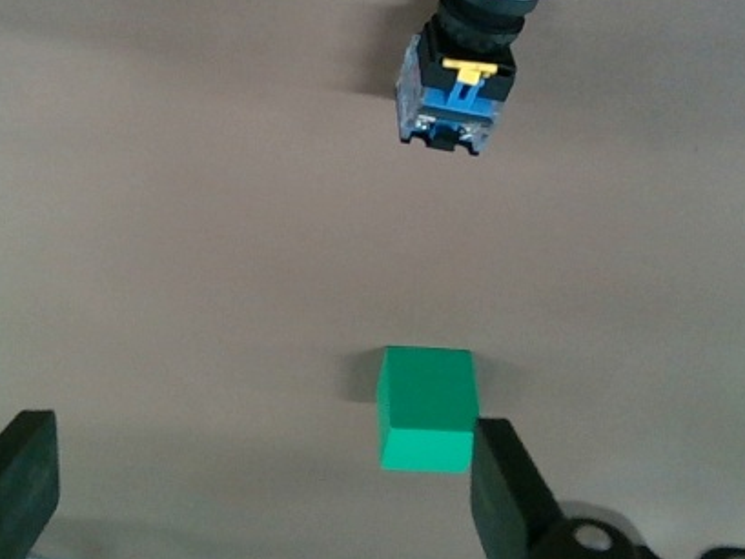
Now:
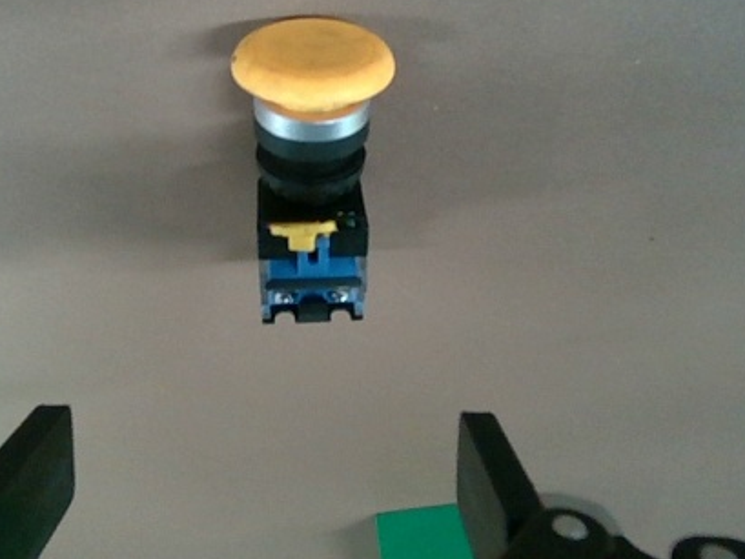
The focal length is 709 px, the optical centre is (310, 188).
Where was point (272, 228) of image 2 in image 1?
[444, 60]
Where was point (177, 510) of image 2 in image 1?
[224, 311]
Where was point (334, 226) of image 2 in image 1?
[495, 69]
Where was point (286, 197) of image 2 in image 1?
[458, 39]
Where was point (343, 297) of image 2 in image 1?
[466, 135]
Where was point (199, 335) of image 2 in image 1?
[308, 154]
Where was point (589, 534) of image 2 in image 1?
on the gripper
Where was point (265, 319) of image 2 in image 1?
[403, 139]
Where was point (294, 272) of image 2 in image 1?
[443, 102]
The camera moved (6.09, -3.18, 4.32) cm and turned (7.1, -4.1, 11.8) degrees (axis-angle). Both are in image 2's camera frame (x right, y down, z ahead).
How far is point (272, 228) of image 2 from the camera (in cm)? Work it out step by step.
In image 1: (444, 60)
Lens distortion: small
Without the rotation = (444, 60) rotated by (-7.1, 4.1, -11.8) degrees = (474, 118)
Shift in x = 474 - 272 = 202 px
Pixels from centre = 474 - 310 = 164 px
Depth = (focal length × move right - pixels from centre × move ahead) / shift = (709 × 6.09 - 164 × 4.32) / 202 = (4317.81 - 708.48) / 202 = 3609.33 / 202 = 17.9 cm
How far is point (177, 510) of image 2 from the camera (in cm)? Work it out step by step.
In image 1: (224, 311)
Lens distortion: small
Without the rotation = (224, 311) rotated by (-7.1, 4.1, -11.8) degrees = (310, 413)
Shift in x = 310 - 177 = 133 px
Pixels from centre = 310 - 310 = 0 px
Depth = (focal length × move right - pixels from centre × move ahead) / shift = (709 × 6.09 - 0 × 4.32) / 133 = (4317.81 - 0) / 133 = 4317.81 / 133 = 32.5 cm
